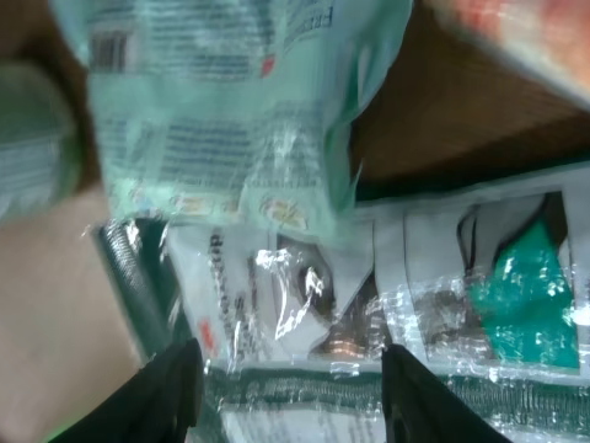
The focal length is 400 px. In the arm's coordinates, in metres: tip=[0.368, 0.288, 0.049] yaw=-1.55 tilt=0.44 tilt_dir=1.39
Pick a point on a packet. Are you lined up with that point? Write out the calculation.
Packet: pixel (236, 81)
Spot straight below the gripper: (331, 293)
Error right in the picture ≈ -0.024 m
Error up in the picture ≈ 0.064 m
Picture right, in the arm's axes = (cos(yaw), sin(yaw)) = (cos(-1.55), sin(-1.55)) = (0.021, -1.000)
Picture up, in the arm's axes = (-sin(yaw), cos(yaw)) = (1.000, 0.021)
Move = error right · picture right + error up · picture up = -0.024 · (0.021, -1.000) + 0.064 · (1.000, 0.021) = (0.063, 0.025) m
New position = tip + move = (0.368, 0.288) + (0.063, 0.025) = (0.431, 0.313) m
Length of the move = √(0.063² + 0.025²) = 0.068 m
Lined up (within 0.02 m)? 0.068 ≥ 0.02, so no
